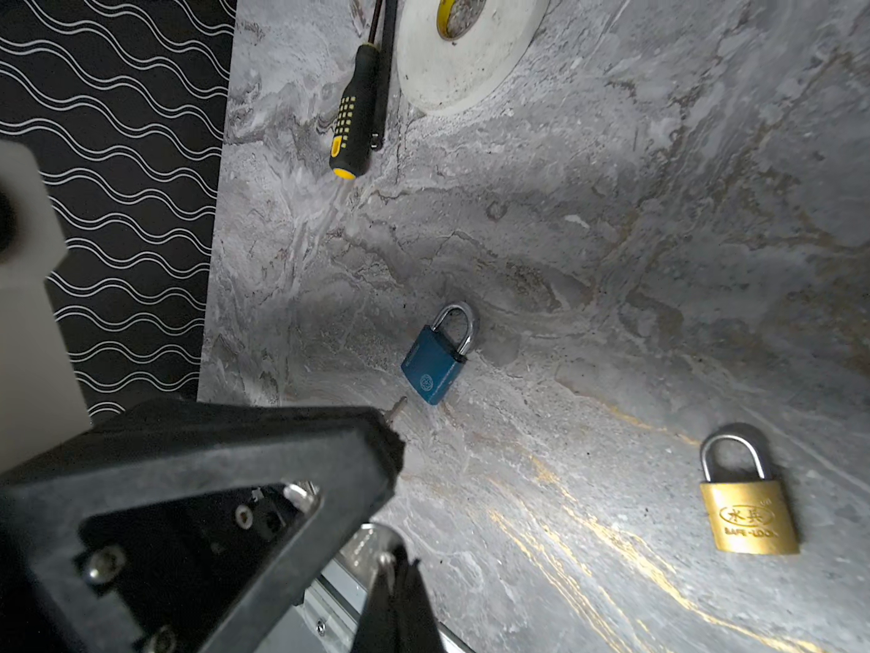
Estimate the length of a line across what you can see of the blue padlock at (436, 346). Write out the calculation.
Actual size ≈ 3.6 cm
Edges: (418, 335), (464, 364)
Size in the image = √((464 − 418)² + (364 − 335)²) = 54 px
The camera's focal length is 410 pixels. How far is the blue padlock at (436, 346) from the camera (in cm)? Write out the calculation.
Depth = focal length × actual size / size in the image = 410 × 3.6 / 54 = 27.3 cm
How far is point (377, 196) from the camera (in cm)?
32.8
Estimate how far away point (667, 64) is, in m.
0.186
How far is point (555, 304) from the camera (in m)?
0.220
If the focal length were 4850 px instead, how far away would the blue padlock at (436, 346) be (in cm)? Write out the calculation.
Depth = focal length × actual size / size in the image = 4850 × 3.6 / 54 = 323.3 cm
